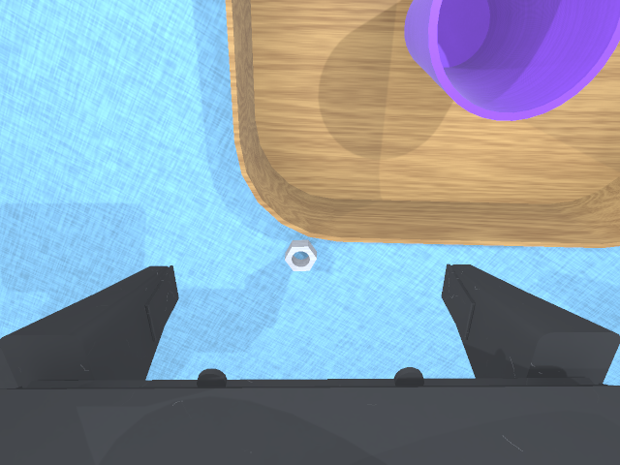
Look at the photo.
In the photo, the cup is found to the right of the gripper.
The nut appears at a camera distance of 0.27 metres.
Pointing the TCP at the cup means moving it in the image up.
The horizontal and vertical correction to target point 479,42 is 0.09 metres to the right and 0.07 metres up.
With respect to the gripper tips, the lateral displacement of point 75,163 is 0.15 metres to the left.
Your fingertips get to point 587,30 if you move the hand 0.10 metres to the right, 0.07 metres up and 0.06 metres forward.
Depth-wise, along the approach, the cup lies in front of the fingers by 0.10 metres.
